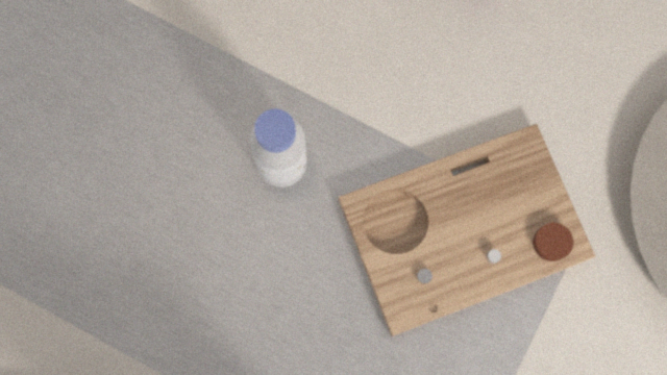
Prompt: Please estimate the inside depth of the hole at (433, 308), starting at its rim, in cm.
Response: 0.3 centimetres

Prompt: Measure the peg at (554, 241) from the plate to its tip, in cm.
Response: 1.1 centimetres

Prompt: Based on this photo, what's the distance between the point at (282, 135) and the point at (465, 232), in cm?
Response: 18.1 centimetres

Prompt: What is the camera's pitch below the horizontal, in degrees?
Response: 78°

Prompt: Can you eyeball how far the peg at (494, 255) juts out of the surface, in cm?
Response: 1.0 centimetres

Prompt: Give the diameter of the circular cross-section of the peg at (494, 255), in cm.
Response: 1.0 centimetres

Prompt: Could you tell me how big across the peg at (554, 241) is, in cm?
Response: 3.1 centimetres

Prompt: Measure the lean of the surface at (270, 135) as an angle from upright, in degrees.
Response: 90°

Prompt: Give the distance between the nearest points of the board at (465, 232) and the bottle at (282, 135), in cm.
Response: 3.7 centimetres

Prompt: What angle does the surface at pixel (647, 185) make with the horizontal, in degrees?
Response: 24°

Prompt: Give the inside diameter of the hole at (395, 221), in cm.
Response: 5.4 centimetres

